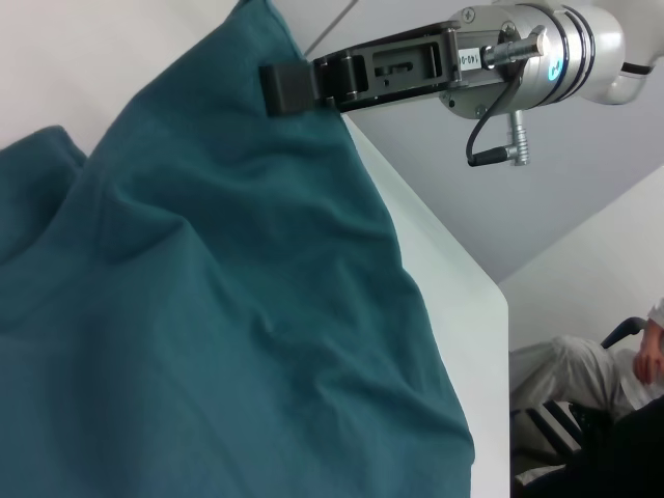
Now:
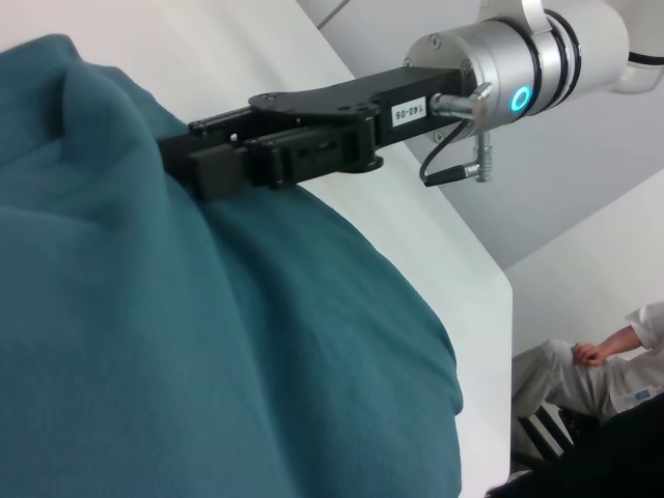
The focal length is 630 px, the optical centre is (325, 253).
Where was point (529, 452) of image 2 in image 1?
[542, 448]
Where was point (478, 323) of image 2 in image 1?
[473, 343]
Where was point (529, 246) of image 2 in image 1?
[523, 257]
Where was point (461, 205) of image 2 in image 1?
[453, 220]
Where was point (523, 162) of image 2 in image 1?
[512, 175]
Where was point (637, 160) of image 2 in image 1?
[624, 168]
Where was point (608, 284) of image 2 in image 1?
[611, 276]
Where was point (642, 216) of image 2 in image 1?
[641, 206]
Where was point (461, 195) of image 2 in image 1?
[453, 210]
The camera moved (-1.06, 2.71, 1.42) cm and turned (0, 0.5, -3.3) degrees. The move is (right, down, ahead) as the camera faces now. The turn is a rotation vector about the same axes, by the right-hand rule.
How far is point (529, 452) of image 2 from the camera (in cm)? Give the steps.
In image 1: (542, 448)
Lens distortion: small
With the camera's turn undone = (542, 448) rotated by (0, -0.5, 3.3) degrees = (524, 459)
Parallax in y = 459 - 452 = 7 px, too small to triangulate
Depth by eye ~ 235.0 cm
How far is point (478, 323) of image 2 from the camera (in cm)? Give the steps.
In image 1: (473, 343)
Lens distortion: small
With the camera's turn undone = (473, 343) rotated by (0, -0.5, 3.3) degrees = (462, 351)
Parallax in y = 351 - 323 = 28 px
Pixels from centre = 351 - 253 = 98 px
Depth = (focal length * move down - pixels from centre * move ahead) / parallax = (630 * 2.71 - 98 * 1.42) / 28 = (1707.3 - 139.16) / 28 = 1568.14 / 28 = 56.0 cm
